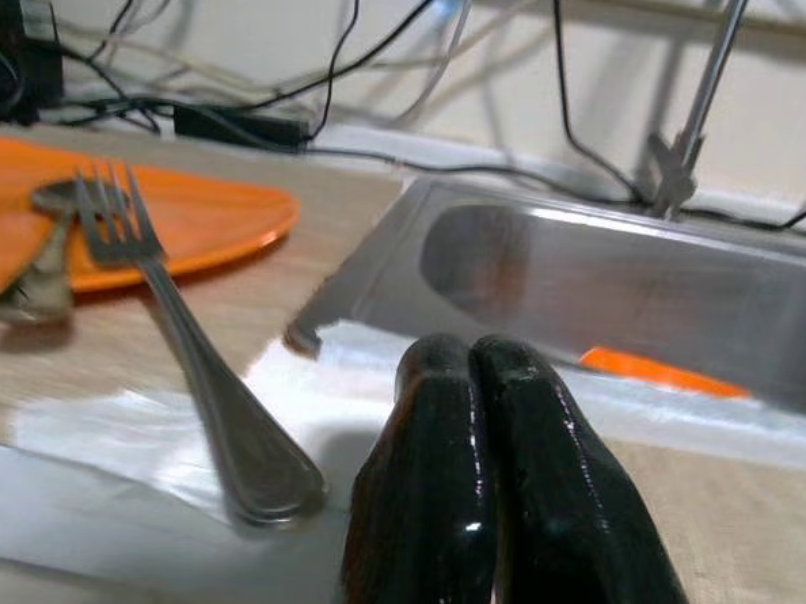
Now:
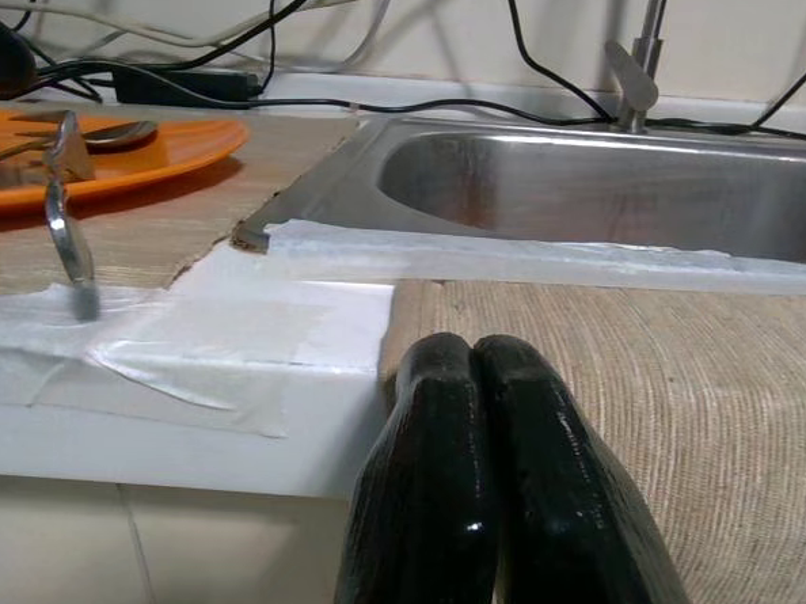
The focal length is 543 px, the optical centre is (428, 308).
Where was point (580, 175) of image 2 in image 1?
[610, 256]
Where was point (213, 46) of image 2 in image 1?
[272, 93]
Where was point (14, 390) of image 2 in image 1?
[82, 503]
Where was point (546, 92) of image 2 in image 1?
[586, 170]
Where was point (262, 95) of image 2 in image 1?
[312, 142]
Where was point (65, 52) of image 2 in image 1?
[133, 81]
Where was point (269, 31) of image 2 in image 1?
[327, 85]
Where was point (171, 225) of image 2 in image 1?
[228, 312]
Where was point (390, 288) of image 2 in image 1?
hidden
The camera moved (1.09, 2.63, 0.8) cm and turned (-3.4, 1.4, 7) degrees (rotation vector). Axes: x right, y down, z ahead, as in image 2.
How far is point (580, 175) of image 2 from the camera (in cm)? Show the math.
In image 1: (610, 256)
Lens distortion: small
Without the rotation = (610, 256) rotated by (3.4, -1.4, -7) degrees = (587, 203)
Disparity in y = 203 - 175 = 28 px
Pixels from centre = 203 - 308 = -105 px
Depth = (focal length × move down - pixels from centre × move ahead) / disparity = (543 × 2.63 - (-105) × 0.8) / 28 = (1428.09 - (-84)) / 28 = 1512.09 / 28 = 54.0 cm
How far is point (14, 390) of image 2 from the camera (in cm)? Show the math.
In image 1: (82, 503)
Lens distortion: small
Without the rotation = (82, 503) rotated by (3.4, -1.4, -7) degrees = (95, 511)
Disparity in y = 511 - 390 = 121 px
Pixels from centre = 511 - 308 = 203 px
Depth = (focal length × move down - pixels from centre × move ahead) / disparity = (543 × 2.63 - 203 × 0.8) / 121 = (1428.09 - 162.4) / 121 = 1265.69 / 121 = 10.5 cm
